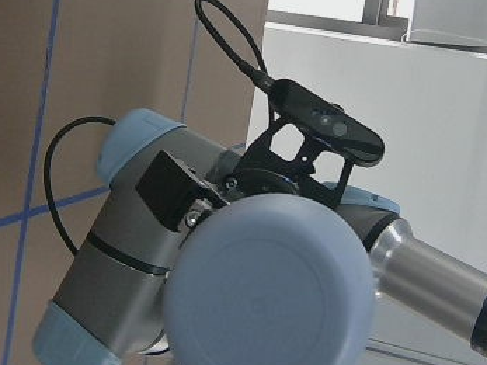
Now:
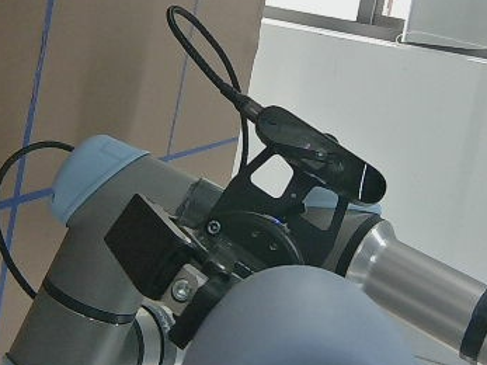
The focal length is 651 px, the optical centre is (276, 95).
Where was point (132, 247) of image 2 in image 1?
moved
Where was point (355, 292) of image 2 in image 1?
moved
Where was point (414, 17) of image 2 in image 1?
[418, 16]
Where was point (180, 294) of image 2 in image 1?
moved
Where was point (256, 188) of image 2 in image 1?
moved
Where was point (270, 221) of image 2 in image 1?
moved
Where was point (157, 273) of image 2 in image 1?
moved
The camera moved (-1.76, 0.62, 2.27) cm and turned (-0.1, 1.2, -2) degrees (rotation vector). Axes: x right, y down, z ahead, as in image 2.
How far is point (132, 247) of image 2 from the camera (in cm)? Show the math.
Same point in image 1: it moved, so can't triangulate
Estimated depth ≈ 31.9 cm
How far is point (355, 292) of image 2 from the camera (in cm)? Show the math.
Same point in image 1: it moved, so can't triangulate
Estimated depth ≈ 24.5 cm
